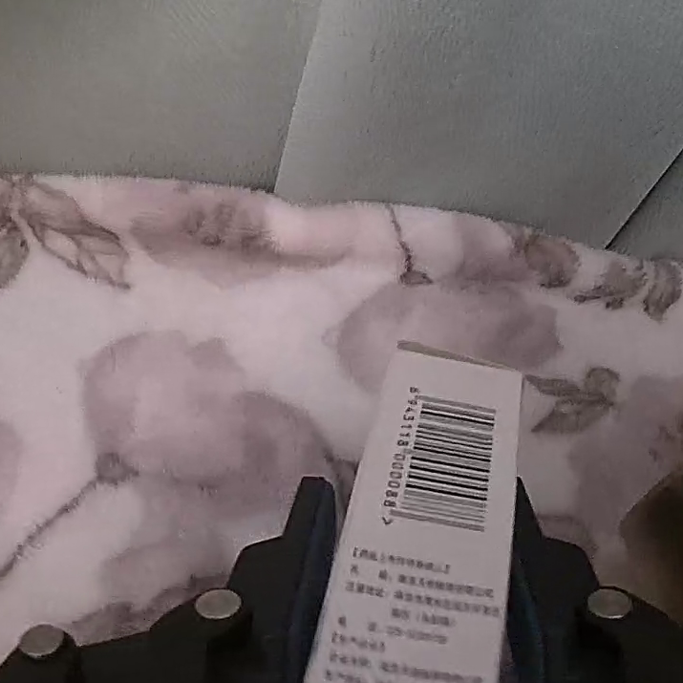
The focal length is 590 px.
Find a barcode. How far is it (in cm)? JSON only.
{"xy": [450, 461], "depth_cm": 9.3}
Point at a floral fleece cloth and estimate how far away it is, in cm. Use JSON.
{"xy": [74, 376], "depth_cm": 13.3}
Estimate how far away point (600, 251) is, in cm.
18.9
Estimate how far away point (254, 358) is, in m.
0.149
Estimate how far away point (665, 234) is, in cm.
18.6
